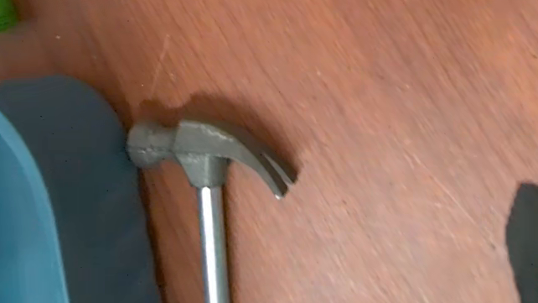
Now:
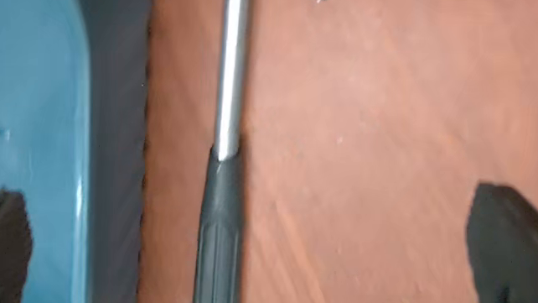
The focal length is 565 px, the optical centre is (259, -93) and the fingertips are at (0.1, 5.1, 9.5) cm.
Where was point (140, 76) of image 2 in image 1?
[147, 284]
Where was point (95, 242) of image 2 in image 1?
out of view
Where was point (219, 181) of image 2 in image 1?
out of view
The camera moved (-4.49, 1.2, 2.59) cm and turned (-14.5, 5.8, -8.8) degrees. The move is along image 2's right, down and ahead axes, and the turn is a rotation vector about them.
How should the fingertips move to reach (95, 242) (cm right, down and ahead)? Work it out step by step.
Match in image 1: out of view, so can't triangulate
Estimated depth ≈ 17.5 cm
Right of the camera ≈ -5.1 cm
Down from the camera ≈ 9.7 cm
From the fingertips = (right, down, depth) - fingertips = (-5.1, 9.7, 17.5) - (0.1, 5.1, 9.5) = (-5.2, 4.6, 8.0) cm
Is that point where the fingertips would close? no
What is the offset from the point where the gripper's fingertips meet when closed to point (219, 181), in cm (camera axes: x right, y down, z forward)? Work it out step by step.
Match in image 1: out of view, so can't triangulate
Estimated depth ≈ 21.3 cm
Right of the camera ≈ -1.5 cm
Down from the camera ≈ 9.6 cm
From the fingertips = (right, down, depth) - fingertips = (-1.5, 9.6, 21.3) - (0.1, 5.1, 9.5) = (-1.6, 4.5, 11.8) cm
Is that point where the fingertips would close? no
